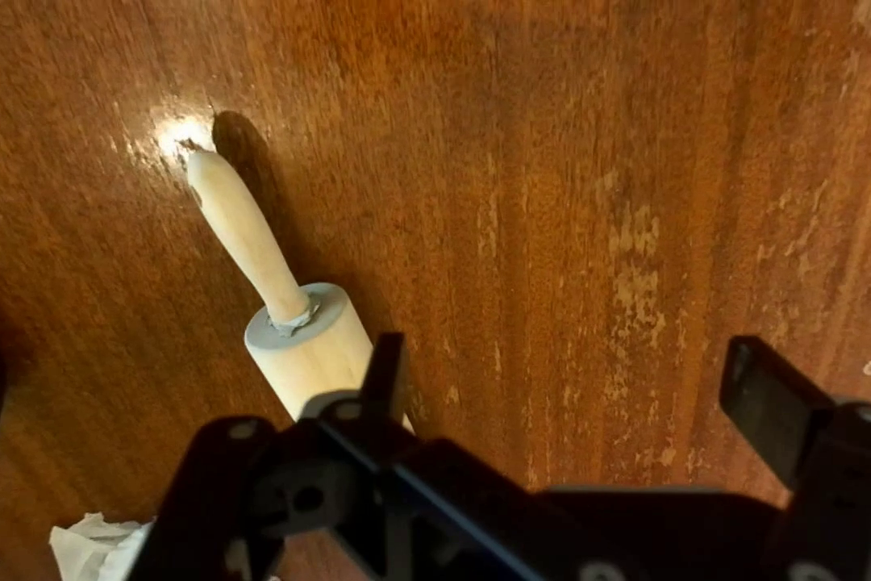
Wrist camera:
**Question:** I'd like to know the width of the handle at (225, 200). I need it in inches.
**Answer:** about 0.9 inches

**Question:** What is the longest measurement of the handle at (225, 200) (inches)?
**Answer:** about 3.6 inches

